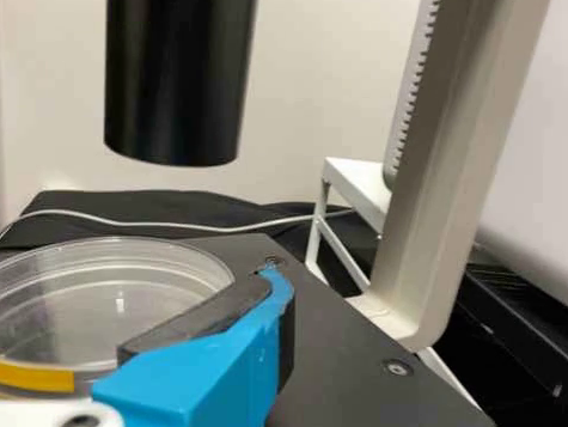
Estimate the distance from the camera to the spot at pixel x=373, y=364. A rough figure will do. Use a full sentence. The z-distance from the camera to the spot at pixel x=373, y=364 is 220 millimetres.
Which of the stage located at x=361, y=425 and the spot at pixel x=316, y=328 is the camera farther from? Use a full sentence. Of the stage located at x=361, y=425 and the spot at pixel x=316, y=328, the more distant from the viewpoint is the spot at pixel x=316, y=328.
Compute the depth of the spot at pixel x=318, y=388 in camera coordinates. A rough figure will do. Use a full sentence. Seen from the camera, the spot at pixel x=318, y=388 lies at a depth of 200 millimetres.
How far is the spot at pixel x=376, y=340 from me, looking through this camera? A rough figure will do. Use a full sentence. From where the picture was taken, the spot at pixel x=376, y=340 is about 237 millimetres away.
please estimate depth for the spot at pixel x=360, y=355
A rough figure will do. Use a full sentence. The spot at pixel x=360, y=355 lies at roughly 224 millimetres from the camera.
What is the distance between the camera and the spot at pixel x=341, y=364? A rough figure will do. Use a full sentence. From where the picture was taken, the spot at pixel x=341, y=364 is about 216 millimetres away.
